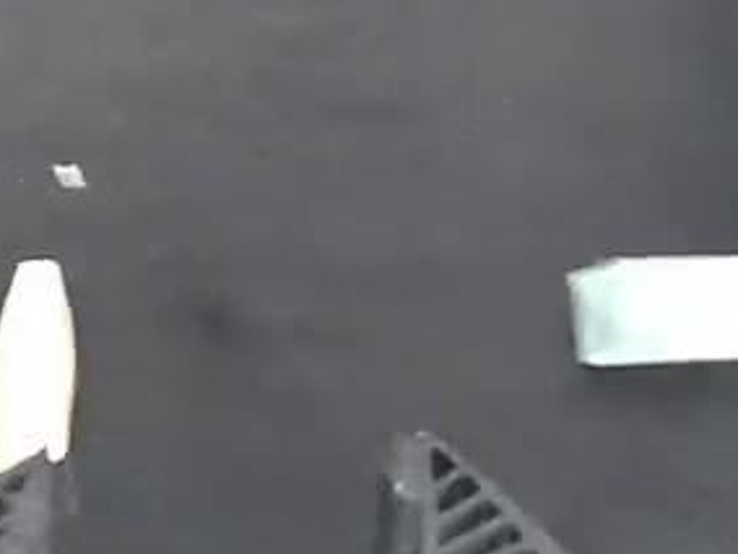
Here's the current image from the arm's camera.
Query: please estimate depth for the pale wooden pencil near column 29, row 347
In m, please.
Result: Maybe 0.171 metres.
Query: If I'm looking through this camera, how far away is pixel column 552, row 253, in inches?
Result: It's about 8.4 inches away.
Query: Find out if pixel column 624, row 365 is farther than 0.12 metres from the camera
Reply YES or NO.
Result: YES.
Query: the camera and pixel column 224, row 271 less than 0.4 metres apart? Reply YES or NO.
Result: YES.
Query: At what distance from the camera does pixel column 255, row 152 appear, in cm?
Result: That's 19.3 centimetres.
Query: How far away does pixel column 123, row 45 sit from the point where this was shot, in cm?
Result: 18.7 centimetres, roughly.
